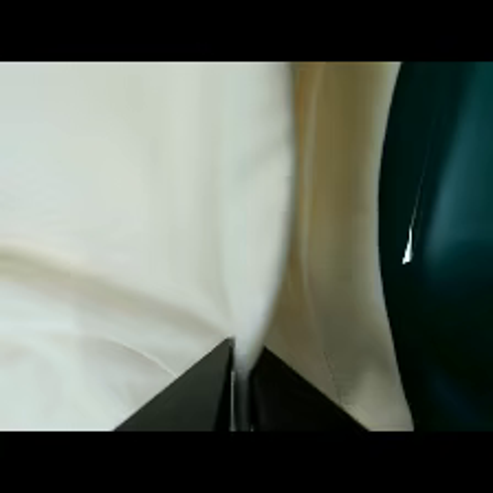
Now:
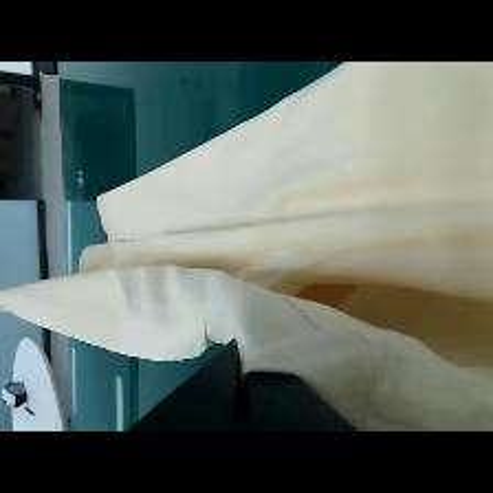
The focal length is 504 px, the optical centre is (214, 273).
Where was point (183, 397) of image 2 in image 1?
on the gripper
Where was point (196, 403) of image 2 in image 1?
on the gripper
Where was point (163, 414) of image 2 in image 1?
on the gripper
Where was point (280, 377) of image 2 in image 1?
on the gripper
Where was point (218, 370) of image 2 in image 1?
on the gripper
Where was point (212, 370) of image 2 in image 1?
on the gripper
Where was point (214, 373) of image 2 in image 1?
on the gripper
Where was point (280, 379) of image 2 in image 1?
on the gripper
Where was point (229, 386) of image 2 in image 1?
on the gripper
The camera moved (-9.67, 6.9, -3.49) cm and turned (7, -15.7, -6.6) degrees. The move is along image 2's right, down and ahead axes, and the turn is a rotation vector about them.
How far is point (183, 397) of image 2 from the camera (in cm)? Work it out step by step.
Same point in image 1: it moves with the camera, so can't triangulate
Depth ≈ 12.2 cm
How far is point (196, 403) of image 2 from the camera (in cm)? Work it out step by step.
Same point in image 1: it moves with the camera, so can't triangulate
Depth ≈ 11.7 cm
